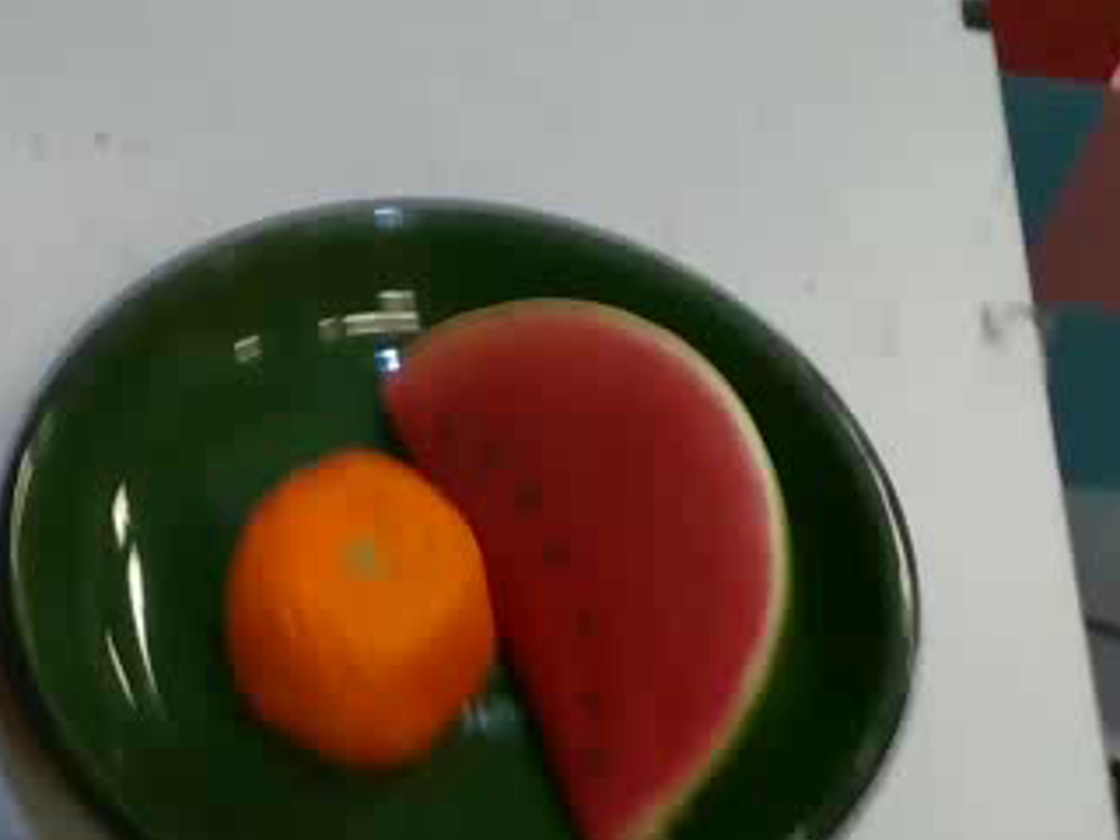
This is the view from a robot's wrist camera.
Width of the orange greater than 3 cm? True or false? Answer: True
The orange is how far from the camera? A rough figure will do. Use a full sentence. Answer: From the viewpoint of this photo, the orange is 48 cm away.
